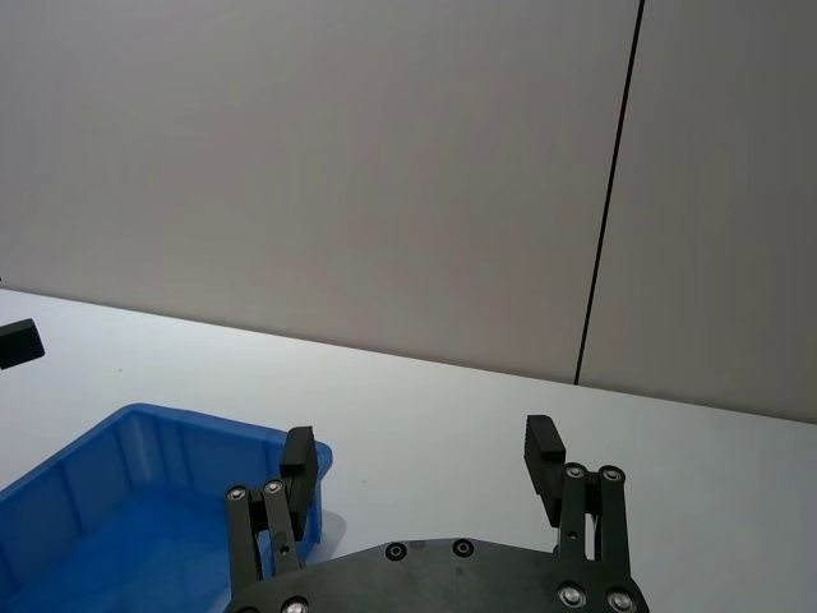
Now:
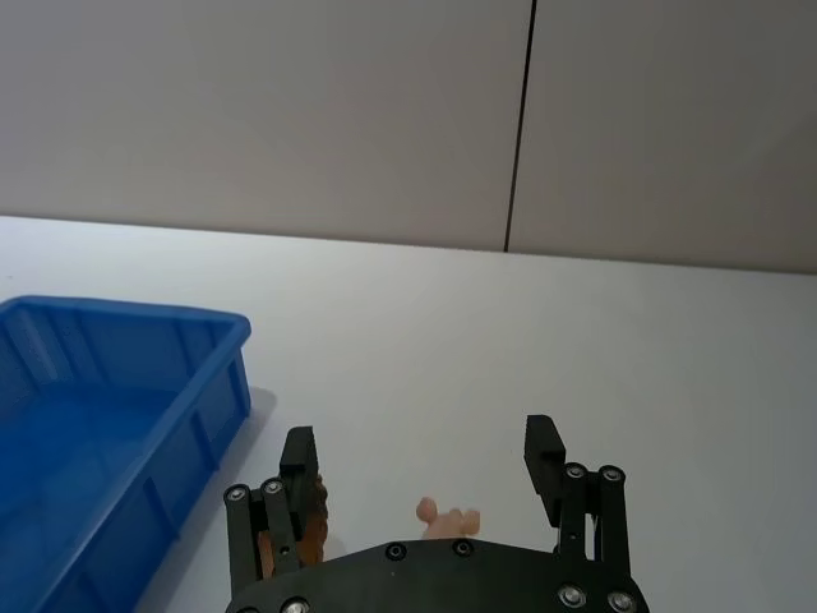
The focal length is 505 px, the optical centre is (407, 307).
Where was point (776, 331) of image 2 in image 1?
out of view
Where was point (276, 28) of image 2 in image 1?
[376, 173]
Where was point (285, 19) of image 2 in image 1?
[385, 166]
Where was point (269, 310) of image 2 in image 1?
[344, 428]
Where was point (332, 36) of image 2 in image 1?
[425, 182]
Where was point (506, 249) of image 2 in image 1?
[576, 382]
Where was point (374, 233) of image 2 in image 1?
[447, 354]
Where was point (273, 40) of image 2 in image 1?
[373, 182]
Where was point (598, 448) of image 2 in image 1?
out of view
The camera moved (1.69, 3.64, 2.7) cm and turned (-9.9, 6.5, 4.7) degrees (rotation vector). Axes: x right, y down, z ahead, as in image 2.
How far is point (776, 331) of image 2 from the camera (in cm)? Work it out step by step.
Match in image 1: out of view, so can't triangulate
Depth by eye ≈ 43.6 cm
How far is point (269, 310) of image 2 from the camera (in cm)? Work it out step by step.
Match in image 1: (344, 428)
Lens distortion: small
Without the rotation = (344, 428) rotated by (9.9, -6.5, -4.7) degrees = (294, 347)
Disparity in y = 347 − 310 = 37 px
Pixels from centre = 347 − 307 = 40 px
Depth = (focal length × move down − pixels from centre × move ahead) / disparity = (505 × 3.64 − 40 × 2.7) / 37 = (1838.2 − 108) / 37 = 1730.2 / 37 = 46.8 cm
